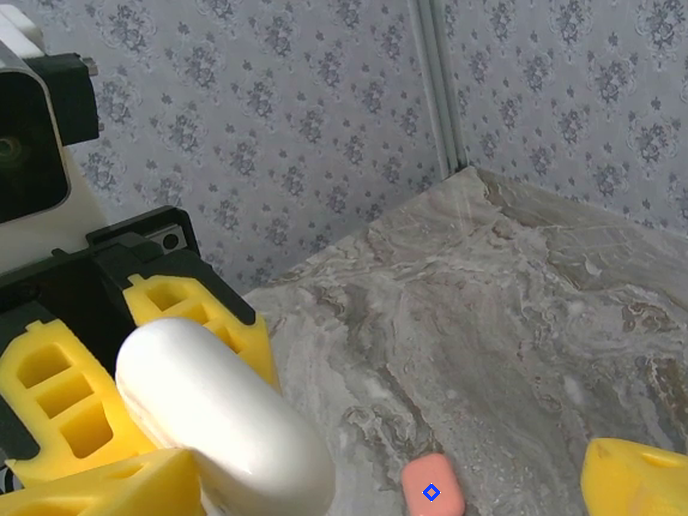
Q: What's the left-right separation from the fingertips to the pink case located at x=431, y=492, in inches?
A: 1.5 in to the right
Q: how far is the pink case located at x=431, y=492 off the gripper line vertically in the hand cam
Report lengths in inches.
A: 9.3 in down
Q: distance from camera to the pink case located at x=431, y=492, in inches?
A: 14.7 in
